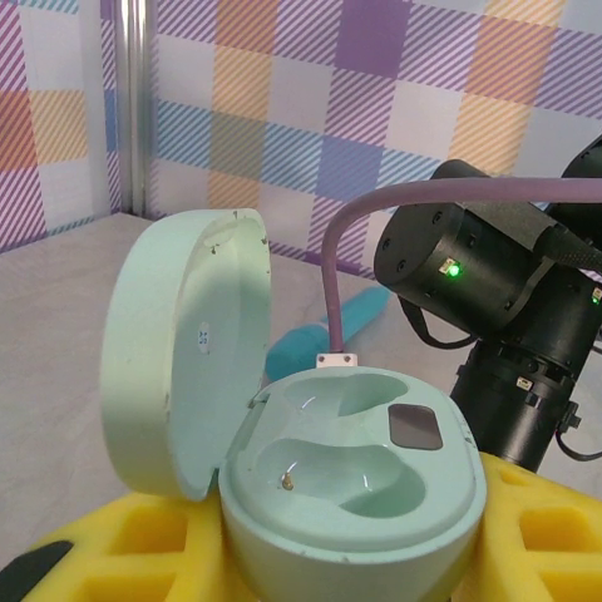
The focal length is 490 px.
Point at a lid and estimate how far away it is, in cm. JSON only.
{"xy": [158, 373], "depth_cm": 5.7}
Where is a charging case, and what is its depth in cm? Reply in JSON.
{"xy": [345, 470], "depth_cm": 7.8}
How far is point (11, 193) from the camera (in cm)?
59.0
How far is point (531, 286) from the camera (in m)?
0.231
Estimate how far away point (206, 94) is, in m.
0.718
